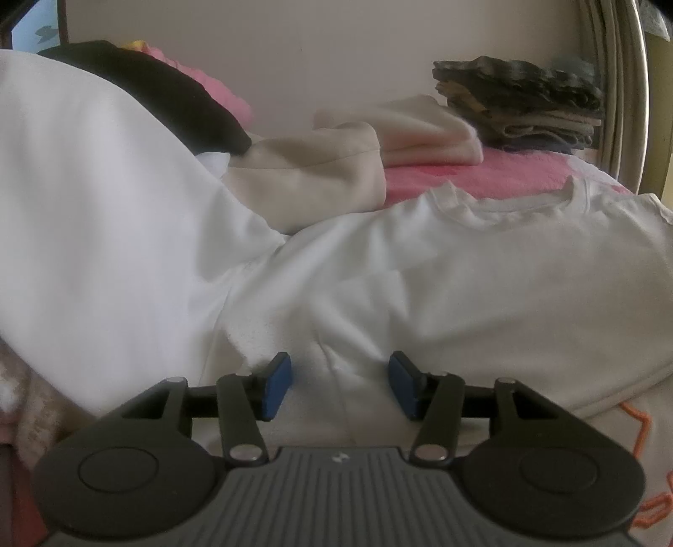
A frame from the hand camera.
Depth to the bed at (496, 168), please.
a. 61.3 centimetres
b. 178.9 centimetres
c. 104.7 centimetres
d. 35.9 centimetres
d
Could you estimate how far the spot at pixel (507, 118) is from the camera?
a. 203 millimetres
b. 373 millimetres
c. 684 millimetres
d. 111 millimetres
b
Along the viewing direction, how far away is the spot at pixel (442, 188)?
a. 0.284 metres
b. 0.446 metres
a
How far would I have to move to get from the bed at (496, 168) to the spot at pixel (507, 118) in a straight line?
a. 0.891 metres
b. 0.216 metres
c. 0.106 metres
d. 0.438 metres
c
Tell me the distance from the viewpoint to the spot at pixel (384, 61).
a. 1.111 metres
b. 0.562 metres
a
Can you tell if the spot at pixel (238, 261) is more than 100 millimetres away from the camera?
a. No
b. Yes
b
